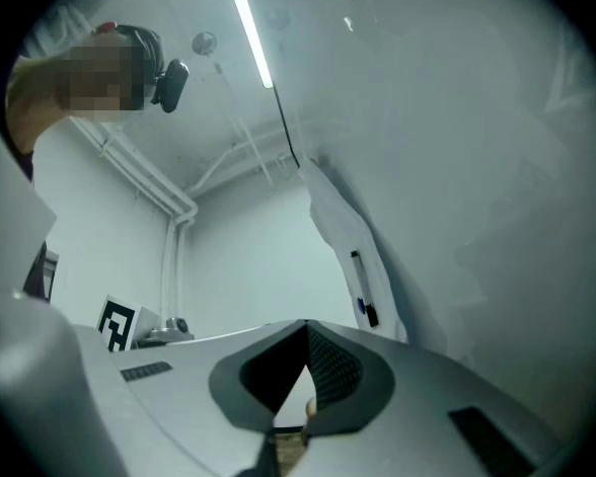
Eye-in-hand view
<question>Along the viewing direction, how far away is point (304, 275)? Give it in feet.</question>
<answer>5.1 ft, roughly.</answer>
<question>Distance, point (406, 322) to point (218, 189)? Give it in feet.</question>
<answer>The distance is about 9.6 ft.</answer>
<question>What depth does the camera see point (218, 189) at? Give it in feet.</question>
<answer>Estimated at 8.1 ft.</answer>
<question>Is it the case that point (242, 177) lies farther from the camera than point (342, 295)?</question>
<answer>Yep.</answer>
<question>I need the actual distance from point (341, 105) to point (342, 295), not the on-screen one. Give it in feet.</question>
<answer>I'd say 4.9 ft.</answer>
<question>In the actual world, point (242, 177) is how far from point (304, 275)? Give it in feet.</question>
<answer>About 6.5 ft, straight-line.</answer>
